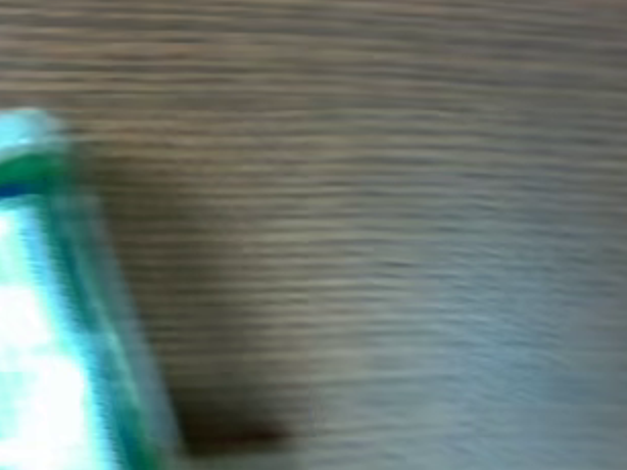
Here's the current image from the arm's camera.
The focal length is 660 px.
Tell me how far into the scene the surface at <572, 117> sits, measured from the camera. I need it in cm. 13.0 cm from the camera.
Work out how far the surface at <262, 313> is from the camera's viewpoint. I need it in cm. Its depth is about 11.2 cm.
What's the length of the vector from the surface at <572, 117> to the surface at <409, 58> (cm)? Just about 3.2 cm.
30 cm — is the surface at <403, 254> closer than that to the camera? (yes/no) yes
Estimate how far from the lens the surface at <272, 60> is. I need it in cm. The depth is 11.2 cm.
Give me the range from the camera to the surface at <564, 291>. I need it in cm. 13.0 cm, roughly.
